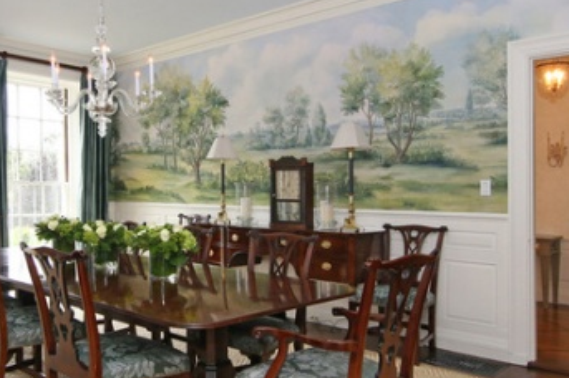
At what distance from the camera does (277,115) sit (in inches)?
235

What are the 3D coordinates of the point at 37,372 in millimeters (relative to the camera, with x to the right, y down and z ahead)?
(-1487, 1103, 3589)

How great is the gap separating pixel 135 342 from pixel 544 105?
5.61 m

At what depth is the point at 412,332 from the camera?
2337 millimetres

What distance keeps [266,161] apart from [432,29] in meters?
2.06

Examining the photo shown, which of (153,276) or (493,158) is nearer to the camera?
(153,276)

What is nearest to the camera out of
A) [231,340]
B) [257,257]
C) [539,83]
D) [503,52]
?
[231,340]

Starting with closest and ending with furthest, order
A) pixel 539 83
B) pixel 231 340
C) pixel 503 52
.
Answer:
pixel 231 340 < pixel 503 52 < pixel 539 83

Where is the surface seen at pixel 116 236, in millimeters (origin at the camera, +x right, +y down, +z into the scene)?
(-937, 267, 3393)

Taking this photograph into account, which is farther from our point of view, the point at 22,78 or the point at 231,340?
the point at 22,78

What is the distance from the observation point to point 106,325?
13.6 feet

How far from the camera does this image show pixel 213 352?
2447 mm

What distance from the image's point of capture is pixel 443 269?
15.6ft

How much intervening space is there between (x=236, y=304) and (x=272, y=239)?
1258 mm

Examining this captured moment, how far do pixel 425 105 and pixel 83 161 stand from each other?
14.7 feet

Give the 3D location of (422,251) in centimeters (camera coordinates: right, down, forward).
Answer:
(109, 50, 484)

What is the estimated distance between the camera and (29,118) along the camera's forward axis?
7.34 meters

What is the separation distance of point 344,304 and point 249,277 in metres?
2.13

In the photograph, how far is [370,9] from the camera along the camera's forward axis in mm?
5262

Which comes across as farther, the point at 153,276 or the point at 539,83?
the point at 539,83

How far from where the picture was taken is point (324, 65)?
558 cm

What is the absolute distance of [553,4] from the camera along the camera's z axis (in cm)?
428

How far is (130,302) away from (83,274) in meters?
0.33
